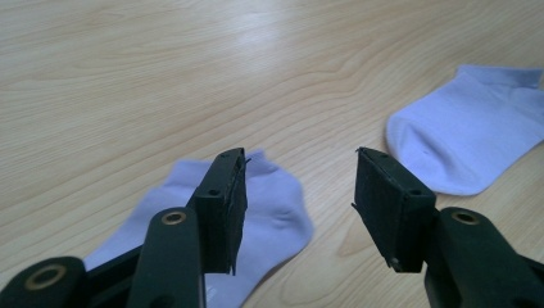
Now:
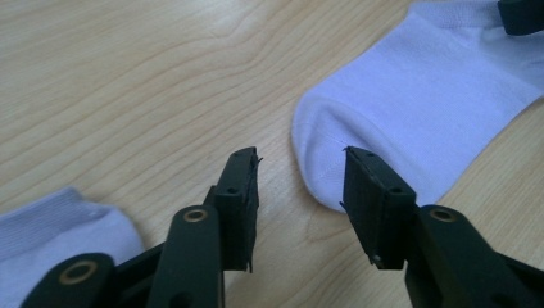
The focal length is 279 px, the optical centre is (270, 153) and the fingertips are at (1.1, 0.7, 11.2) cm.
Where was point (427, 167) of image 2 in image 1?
[475, 170]
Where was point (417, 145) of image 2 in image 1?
[468, 156]
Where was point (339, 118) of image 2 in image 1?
[417, 132]
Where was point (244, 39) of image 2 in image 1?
[347, 75]
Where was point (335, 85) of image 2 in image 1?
[411, 112]
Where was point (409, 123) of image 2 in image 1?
[462, 142]
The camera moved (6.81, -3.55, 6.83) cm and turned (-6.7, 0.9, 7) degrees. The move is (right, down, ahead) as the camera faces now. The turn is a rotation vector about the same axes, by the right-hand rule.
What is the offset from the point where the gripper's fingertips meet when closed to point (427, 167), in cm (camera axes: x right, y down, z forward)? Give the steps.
Same point in image 1: (475, 170)
Lens distortion: small
Corrected for the turn = (475, 170) rotated by (6.7, -0.9, -7) degrees = (468, 113)
Disparity in y = 113 − 167 = -54 px
Pixels from centre = 113 − 153 = -40 px
Depth = (focal length × move down − pixels from centre × move ahead) ÷ disparity = (279 × (-3.55) − (-40) × 6.83) ÷ (-54) = (-990.45 − (-273.2)) ÷ (-54) = -717.25 ÷ (-54) = 13.3 cm
Right of the camera = (x − centre x) × depth ÷ focal length = (427 − 270) × 13.3 ÷ 279 = 7.5 cm
Down from the camera = (y − centre y) × depth ÷ focal length = (167 − 153) × 13.3 ÷ 279 = 0.7 cm
From the fingertips = (right, down, depth) − fingertips = (7.5, 0.7, 13.3) − (1.1, 0.7, 11.2) = (6.4, 0.0, 2.1) cm
Between the fingers? no
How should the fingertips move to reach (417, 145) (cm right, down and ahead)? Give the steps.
Same point in image 1: (468, 156)
Lens distortion: small
Corrected for the turn = (468, 156) rotated by (6.7, -0.9, -7) degrees = (460, 100)
Disparity in y = 100 − 145 = -45 px
Pixels from centre = 100 − 153 = -53 px
Depth = (focal length × move down − pixels from centre × move ahead) ÷ disparity = (279 × (-3.55) − (-53) × 6.83) ÷ (-45) = (-990.45 − (-361.99)) ÷ (-45) = -628.46 ÷ (-45) = 14.0 cm
Right of the camera = (x − centre x) × depth ÷ focal length = (417 − 270) × 14.0 ÷ 279 = 7.4 cm
Down from the camera = (y − centre y) × depth ÷ focal length = (145 − 153) × 14.0 ÷ 279 = -0.4 cm
From the fingertips = (right, down, depth) − fingertips = (7.4, -0.4, 14.0) − (1.1, 0.7, 11.2) = (6.3, -1.1, 2.8) cm
Between the fingers? no
